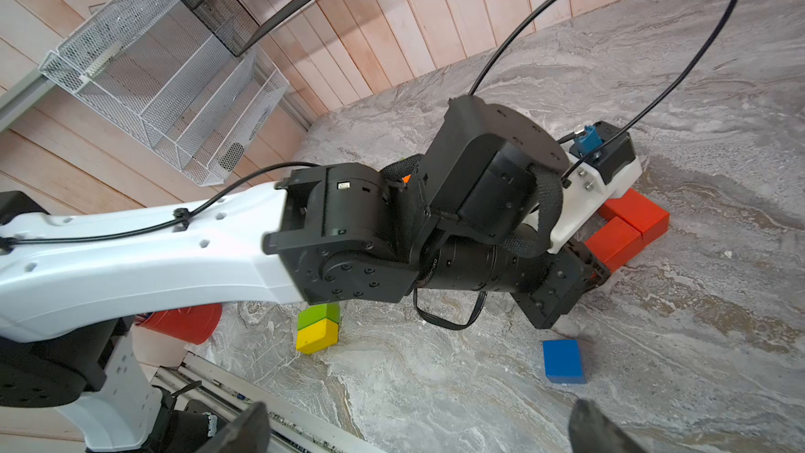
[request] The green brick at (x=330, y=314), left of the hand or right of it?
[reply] left
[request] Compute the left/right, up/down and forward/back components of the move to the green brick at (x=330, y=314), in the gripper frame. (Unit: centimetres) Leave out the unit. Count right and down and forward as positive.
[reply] -14.2, 21.1, 31.3
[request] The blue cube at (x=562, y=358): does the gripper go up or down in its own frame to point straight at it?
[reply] down
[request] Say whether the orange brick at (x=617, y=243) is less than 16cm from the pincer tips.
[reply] No
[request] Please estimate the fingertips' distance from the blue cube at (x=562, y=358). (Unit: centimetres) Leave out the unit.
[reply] 22.8
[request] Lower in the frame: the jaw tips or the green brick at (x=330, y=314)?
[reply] The jaw tips
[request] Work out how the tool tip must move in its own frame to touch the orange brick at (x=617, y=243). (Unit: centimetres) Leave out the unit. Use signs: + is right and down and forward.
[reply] 19.2, 4.6, 21.0
